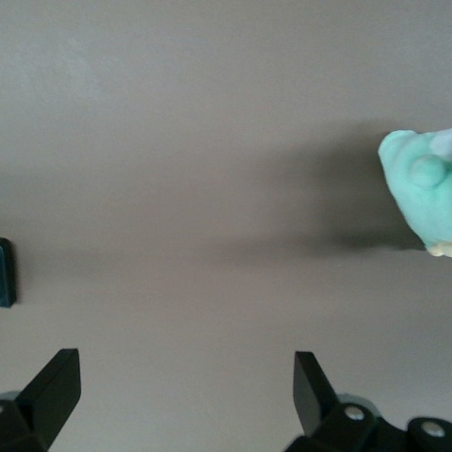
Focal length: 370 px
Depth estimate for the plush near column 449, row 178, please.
0.259 metres.
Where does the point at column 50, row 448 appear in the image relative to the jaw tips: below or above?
Below.
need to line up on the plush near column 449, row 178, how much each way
0.181 metres to the right, then 0.083 metres up.
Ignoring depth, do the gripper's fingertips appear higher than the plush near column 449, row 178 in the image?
No.
